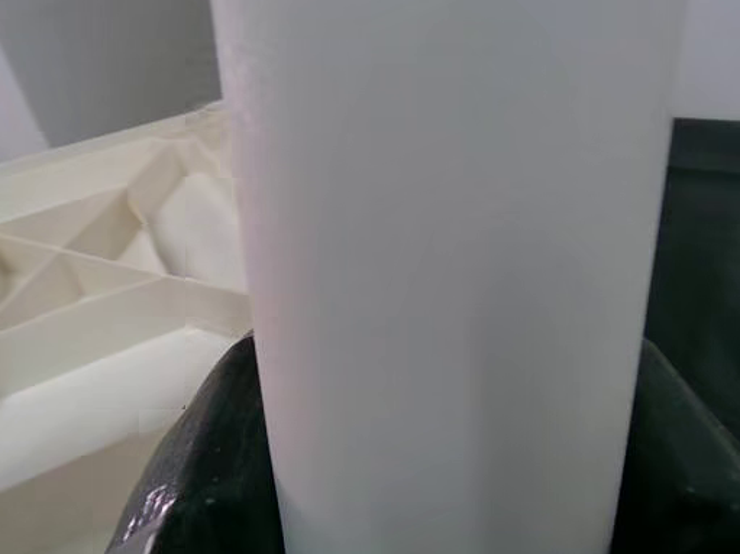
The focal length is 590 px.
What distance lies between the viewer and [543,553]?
0.056 m

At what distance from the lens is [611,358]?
2.17 inches

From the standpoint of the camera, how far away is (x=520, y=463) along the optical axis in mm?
53

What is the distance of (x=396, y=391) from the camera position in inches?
2.06

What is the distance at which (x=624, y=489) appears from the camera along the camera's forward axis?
0.058 metres

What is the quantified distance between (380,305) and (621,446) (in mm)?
29

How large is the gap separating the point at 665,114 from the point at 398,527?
0.047 meters

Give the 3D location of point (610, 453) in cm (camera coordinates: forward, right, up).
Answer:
(5.7, 2.4, -1.7)

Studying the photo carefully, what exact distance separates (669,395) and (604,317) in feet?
0.048

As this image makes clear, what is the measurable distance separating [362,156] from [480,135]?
1.0 cm

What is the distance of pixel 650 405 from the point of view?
60 mm

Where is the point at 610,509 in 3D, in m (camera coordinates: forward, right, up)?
(0.059, 0.025, -0.024)

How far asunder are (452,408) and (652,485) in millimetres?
22

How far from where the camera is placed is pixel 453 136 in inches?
1.99

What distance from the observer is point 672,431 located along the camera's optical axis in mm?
57

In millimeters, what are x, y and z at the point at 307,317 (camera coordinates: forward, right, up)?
(54, -6, -4)

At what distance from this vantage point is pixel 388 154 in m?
0.051
